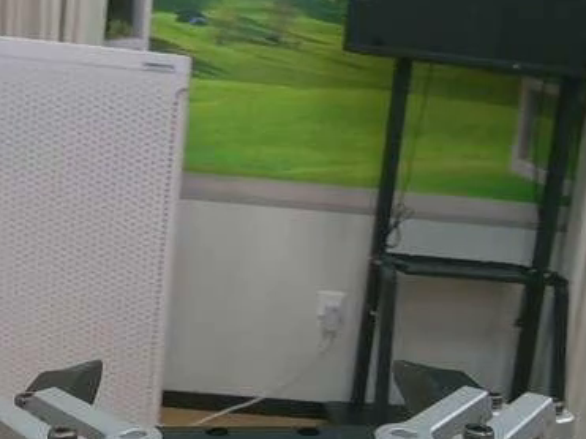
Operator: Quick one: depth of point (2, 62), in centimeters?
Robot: 128.5
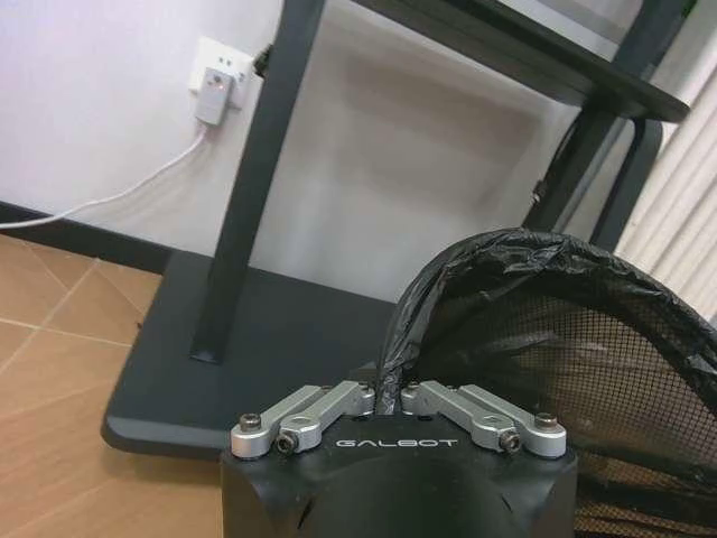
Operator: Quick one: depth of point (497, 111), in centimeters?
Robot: 81.0
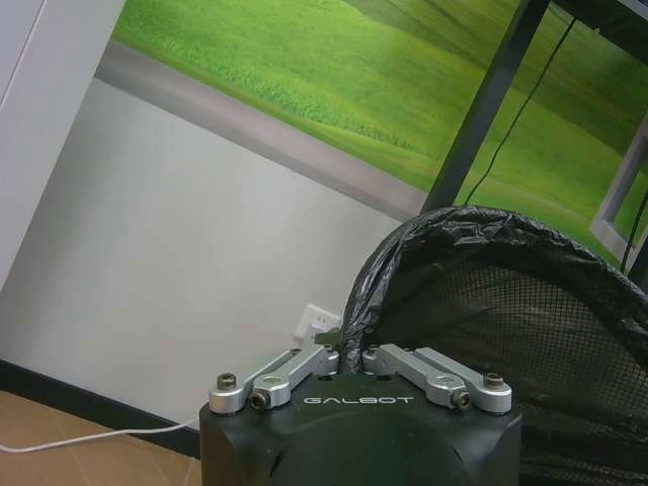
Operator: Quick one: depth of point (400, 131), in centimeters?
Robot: 88.4
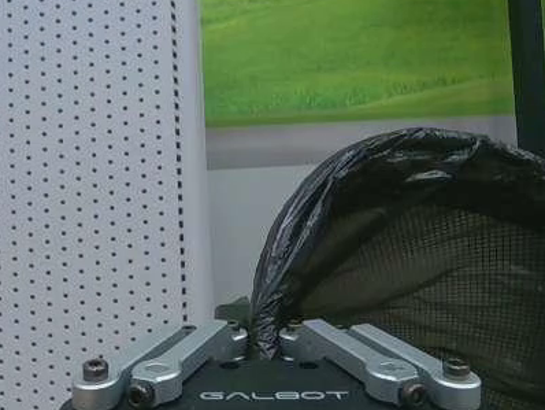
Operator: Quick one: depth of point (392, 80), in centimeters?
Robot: 111.9
